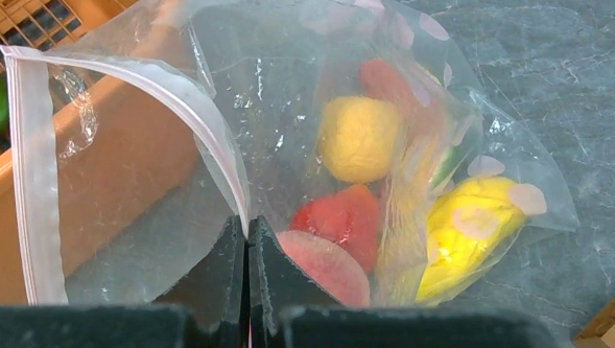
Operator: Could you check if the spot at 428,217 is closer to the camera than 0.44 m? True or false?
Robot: true
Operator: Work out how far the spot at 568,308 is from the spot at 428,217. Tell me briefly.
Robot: My estimate is 0.114 m.
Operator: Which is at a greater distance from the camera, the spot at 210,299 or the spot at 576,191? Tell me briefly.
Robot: It's the spot at 576,191.
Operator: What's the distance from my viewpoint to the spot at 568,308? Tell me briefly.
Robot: Looks like 0.319 m.
